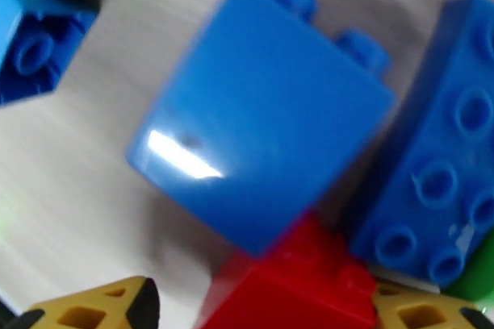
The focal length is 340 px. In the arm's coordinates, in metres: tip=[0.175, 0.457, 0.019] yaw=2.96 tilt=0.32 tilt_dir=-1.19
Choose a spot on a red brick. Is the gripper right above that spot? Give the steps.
Red brick: pixel (290, 306)
Spot straight below the gripper: (266, 295)
Error right in the picture ~ 0.009 m
Error up in the picture ~ 0.019 m (measured parallel to the ground, though from here the point appears below the landing spot)
Picture right, in the arm's axes = (cos(yaw), sin(yaw)) = (cos(2.96), sin(2.96)) = (-0.984, 0.181)
Picture up, in the arm's axes = (-sin(yaw), cos(yaw)) = (-0.181, -0.984)
Move = error right * picture right + error up * picture up = 0.009 * (-0.984, 0.181) + 0.019 * (-0.181, -0.984) = (-0.012, -0.017) m
Target = tip + move = (0.175, 0.457) + (-0.012, -0.017) = (0.163, 0.440) m
Distance to move = sqrt((-0.012)**2 + (-0.017)**2) = 0.021 m
Lined up (within 0.02 m)? 0.021 >= 0.02, so no
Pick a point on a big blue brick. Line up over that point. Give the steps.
Big blue brick: pixel (260, 128)
Spot straight below the gripper: (266, 295)
Error right in the picture ~ 0.002 m
Error up in the picture ~ 0.054 m
Picture right, in the arm's axes = (cos(yaw), sin(yaw)) = (cos(2.96), sin(2.96)) = (-0.984, 0.181)
Picture up, in the arm's axes = (-sin(yaw), cos(yaw)) = (-0.181, -0.984)
Move = error right * picture right + error up * picture up = 0.002 * (-0.984, 0.181) + 0.054 * (-0.181, -0.984) = (-0.012, -0.053) m
Target = tip + move = (0.175, 0.457) + (-0.012, -0.053) = (0.163, 0.404) m
Distance to move = sqrt((-0.012)**2 + (-0.053)**2) = 0.054 m
Lined up to begin with (within 0.02 m)? 0.054 >= 0.02, so no
